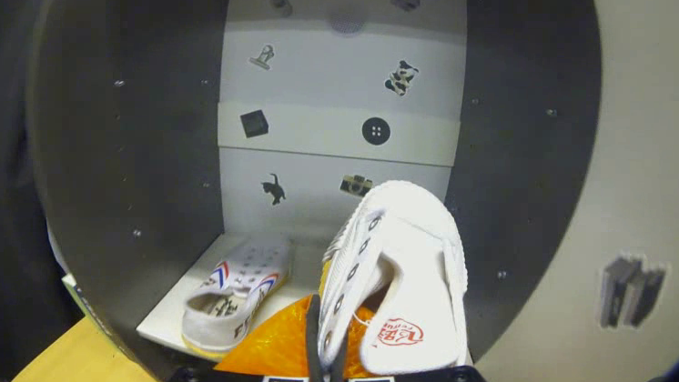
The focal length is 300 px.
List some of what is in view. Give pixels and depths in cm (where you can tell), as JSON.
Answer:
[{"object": "white canvas lace-up shoe", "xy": [401, 276]}, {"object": "open dark shoe cabinet", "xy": [124, 139], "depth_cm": 21.4}]

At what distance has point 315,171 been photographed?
17.15 inches

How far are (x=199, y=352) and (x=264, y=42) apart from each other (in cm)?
43.9

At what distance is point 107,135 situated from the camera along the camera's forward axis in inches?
7.52

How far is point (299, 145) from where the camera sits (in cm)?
42.1

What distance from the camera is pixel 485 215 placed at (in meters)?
0.29

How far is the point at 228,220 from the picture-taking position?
47.1cm

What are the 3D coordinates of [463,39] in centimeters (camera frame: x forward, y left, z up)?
(34.2, -17.7, 24.1)

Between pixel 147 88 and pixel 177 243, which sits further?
pixel 177 243

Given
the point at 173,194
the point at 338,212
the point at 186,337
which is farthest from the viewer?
the point at 338,212

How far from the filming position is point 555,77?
0.532 ft

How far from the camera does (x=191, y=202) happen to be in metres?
0.36

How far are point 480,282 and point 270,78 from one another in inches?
15.56

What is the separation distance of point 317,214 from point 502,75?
341mm

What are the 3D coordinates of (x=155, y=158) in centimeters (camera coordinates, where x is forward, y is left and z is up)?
(26.8, 19.2, 3.7)

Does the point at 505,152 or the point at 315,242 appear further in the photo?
the point at 315,242

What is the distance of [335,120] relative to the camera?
40.5 cm

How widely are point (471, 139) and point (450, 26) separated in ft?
0.62
